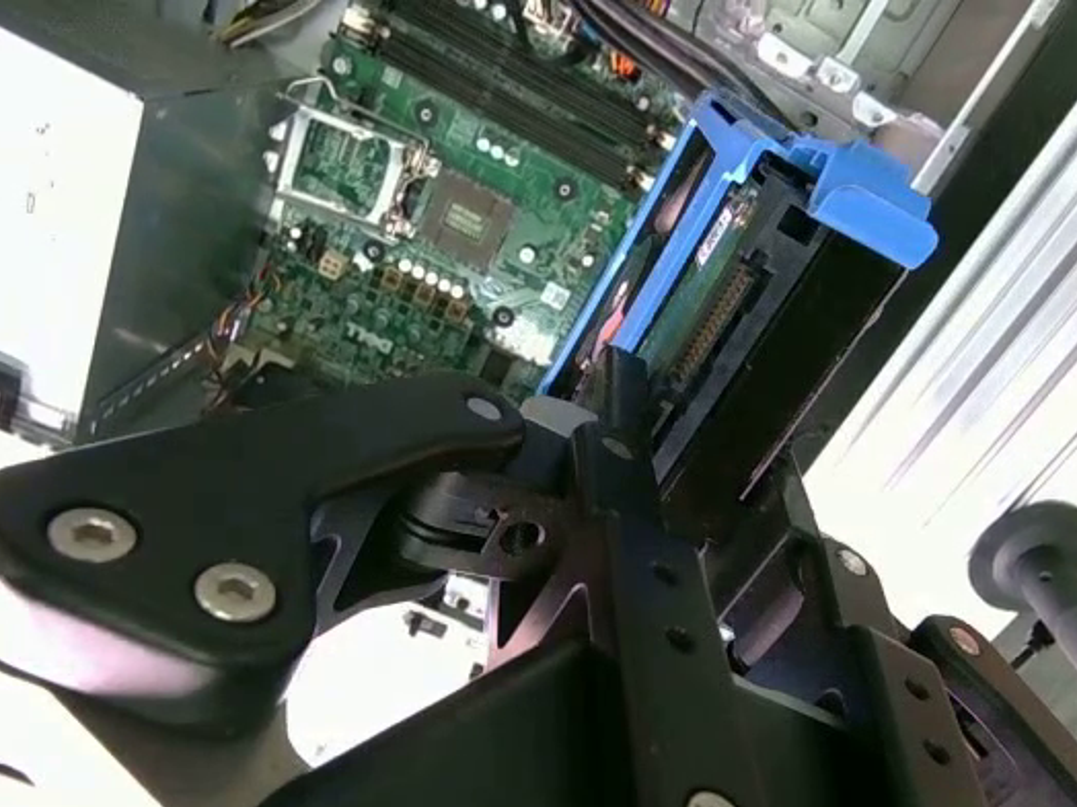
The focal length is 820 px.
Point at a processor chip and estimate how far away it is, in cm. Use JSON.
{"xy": [467, 216], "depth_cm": 41.2}
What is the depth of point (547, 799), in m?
0.067
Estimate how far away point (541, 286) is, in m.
0.431
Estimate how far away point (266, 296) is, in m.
0.438
